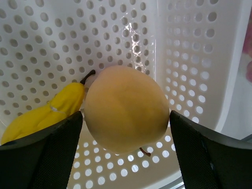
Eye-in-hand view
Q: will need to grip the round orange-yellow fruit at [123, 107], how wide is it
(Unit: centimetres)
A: 7.0cm
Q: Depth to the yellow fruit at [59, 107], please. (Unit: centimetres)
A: Around 13.9cm.
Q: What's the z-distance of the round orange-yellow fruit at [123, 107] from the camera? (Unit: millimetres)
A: Roughly 119mm from the viewpoint.
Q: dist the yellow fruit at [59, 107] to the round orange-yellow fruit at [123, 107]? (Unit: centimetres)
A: They're about 6.2cm apart.
